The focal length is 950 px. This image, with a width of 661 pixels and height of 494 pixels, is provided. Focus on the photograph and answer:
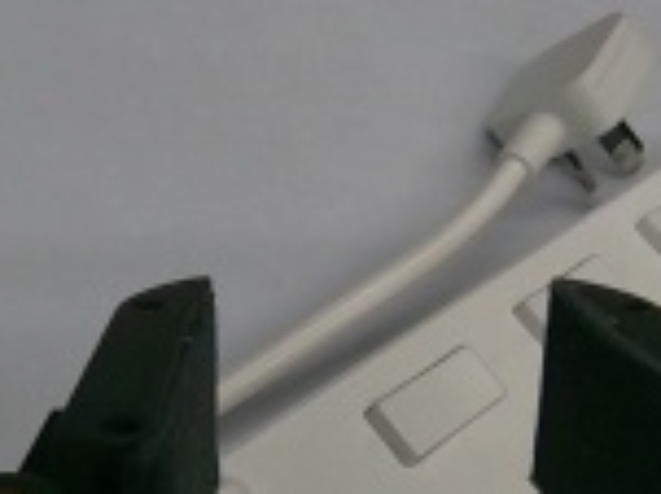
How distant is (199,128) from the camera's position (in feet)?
0.80

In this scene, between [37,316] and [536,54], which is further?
[536,54]

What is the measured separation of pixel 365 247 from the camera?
0.775ft

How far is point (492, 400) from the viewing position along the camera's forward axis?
0.19 meters

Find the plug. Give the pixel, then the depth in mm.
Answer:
(566, 76), 240 mm

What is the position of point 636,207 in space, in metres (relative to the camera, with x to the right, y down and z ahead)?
(0.073, -0.009, 0.231)

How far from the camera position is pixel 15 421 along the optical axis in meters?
0.19

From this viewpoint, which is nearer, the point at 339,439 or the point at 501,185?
the point at 339,439

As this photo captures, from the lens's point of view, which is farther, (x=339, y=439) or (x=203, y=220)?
(x=203, y=220)

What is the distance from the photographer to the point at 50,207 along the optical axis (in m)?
0.22

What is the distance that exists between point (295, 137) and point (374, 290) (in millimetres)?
59

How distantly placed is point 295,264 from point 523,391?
64 millimetres

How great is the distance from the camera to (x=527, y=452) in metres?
0.19

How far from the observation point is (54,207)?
220mm

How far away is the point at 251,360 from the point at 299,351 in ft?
0.03

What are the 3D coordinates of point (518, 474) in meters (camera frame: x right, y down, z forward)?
(0.037, 0.045, 0.185)

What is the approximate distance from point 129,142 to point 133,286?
0.04m

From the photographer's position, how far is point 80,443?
0.254 feet
